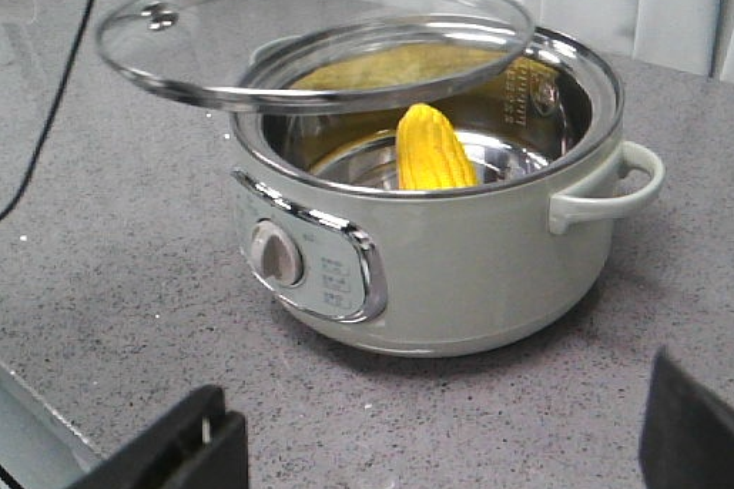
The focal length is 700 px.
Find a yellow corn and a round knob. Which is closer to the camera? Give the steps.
Yellow corn: at (432, 161), depth: about 44.2 cm
Round knob: at (277, 261), depth: about 39.4 cm
Depths: 39.4 < 44.2
Closer: round knob
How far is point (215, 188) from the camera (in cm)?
59.7
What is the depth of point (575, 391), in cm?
41.4
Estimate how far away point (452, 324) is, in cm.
39.1
